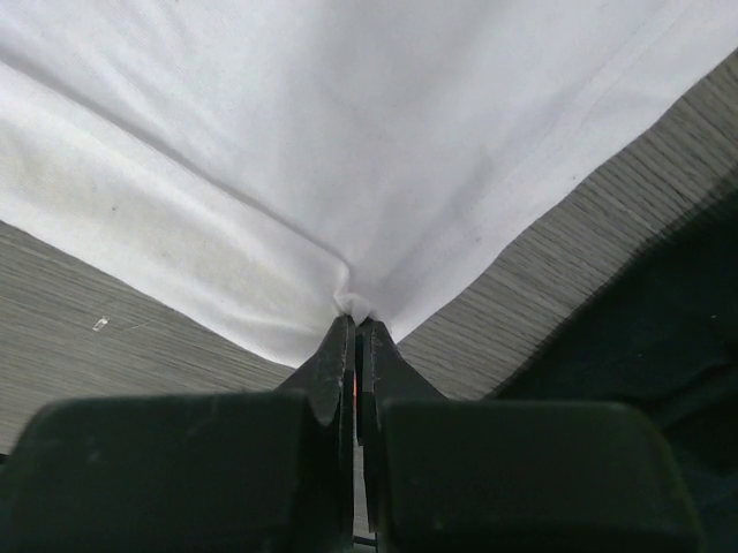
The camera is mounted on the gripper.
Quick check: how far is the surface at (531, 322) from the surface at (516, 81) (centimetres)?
around 8.6 centimeters
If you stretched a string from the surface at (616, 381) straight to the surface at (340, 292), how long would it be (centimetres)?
around 10.5 centimeters
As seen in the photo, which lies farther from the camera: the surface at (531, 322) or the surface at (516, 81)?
the surface at (531, 322)
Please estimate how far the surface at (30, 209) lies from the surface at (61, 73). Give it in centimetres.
around 3.9 centimeters
